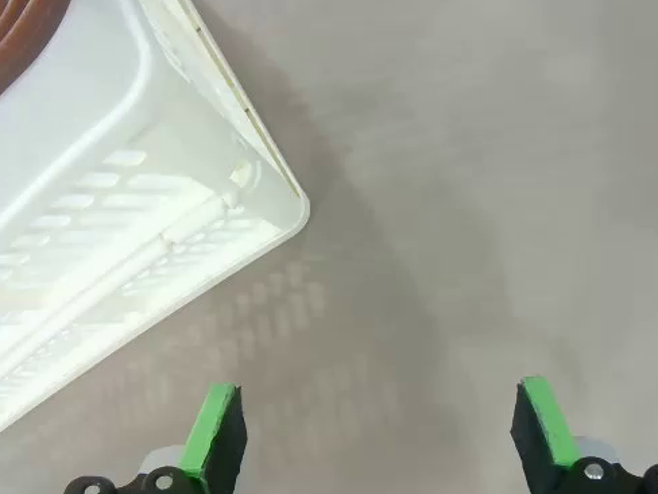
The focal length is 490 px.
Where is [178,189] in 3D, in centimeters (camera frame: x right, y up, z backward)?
(-5.0, 1.9, -15.8)

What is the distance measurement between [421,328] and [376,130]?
110 millimetres

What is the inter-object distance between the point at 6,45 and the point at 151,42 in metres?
0.038

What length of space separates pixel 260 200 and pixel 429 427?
0.141m

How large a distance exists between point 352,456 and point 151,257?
5.78 inches

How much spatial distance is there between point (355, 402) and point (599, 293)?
14.1 centimetres

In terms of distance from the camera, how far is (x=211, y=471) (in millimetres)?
103

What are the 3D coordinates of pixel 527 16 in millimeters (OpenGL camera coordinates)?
(117, 139, -255)

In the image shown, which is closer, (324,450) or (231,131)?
(231,131)

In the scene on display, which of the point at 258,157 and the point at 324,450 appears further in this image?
the point at 324,450

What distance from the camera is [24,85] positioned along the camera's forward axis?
7.7 centimetres

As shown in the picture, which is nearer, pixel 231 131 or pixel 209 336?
pixel 231 131

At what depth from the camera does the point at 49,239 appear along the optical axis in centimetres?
13.9

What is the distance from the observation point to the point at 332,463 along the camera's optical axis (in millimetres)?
244

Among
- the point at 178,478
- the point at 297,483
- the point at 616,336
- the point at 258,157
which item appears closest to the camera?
the point at 178,478

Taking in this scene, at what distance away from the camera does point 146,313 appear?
25.9 cm

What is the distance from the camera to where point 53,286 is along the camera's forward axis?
168 mm

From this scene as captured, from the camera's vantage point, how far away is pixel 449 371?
239 millimetres

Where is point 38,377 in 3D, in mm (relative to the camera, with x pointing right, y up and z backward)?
(-177, -77, -254)

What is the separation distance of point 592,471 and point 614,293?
0.554ft

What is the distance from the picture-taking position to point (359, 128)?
266 millimetres

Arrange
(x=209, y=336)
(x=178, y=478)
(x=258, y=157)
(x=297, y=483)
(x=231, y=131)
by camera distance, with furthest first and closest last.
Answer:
1. (x=209, y=336)
2. (x=297, y=483)
3. (x=258, y=157)
4. (x=231, y=131)
5. (x=178, y=478)

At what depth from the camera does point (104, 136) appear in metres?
0.102
